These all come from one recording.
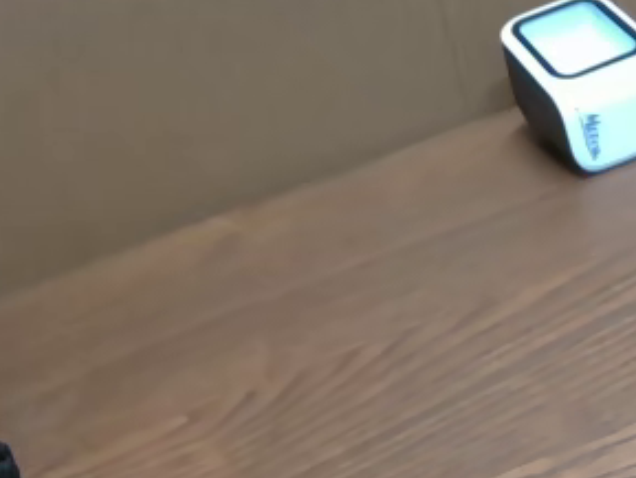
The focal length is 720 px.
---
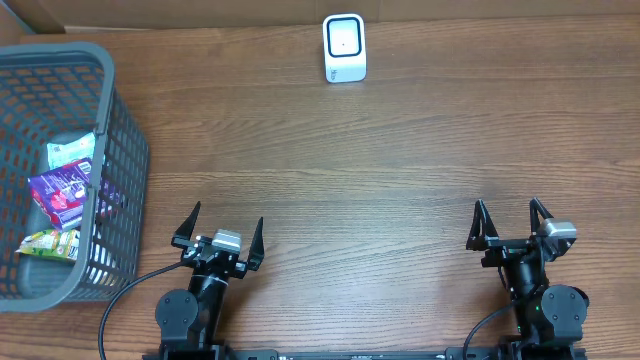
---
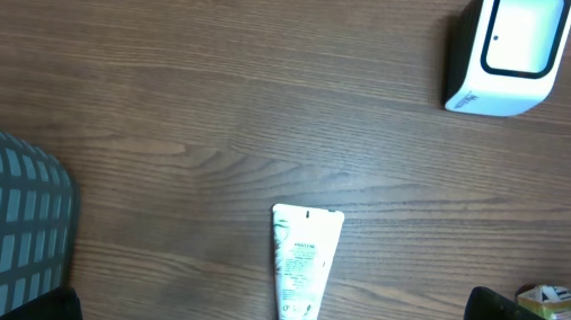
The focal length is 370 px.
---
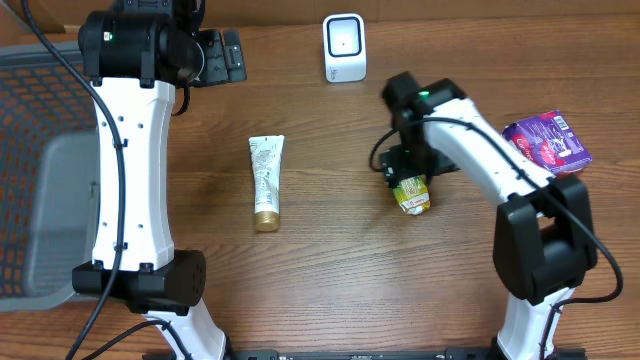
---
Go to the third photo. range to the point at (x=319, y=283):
37.6 centimeters
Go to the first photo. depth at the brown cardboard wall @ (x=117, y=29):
58.4 centimeters
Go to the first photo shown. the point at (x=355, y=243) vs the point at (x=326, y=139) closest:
the point at (x=355, y=243)
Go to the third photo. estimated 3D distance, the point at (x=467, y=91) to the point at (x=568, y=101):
15.7 centimeters
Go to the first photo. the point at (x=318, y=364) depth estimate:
40.9 centimeters
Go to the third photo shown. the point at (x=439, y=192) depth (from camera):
42.4 centimeters
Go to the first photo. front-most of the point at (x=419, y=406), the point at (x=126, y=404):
the point at (x=419, y=406)
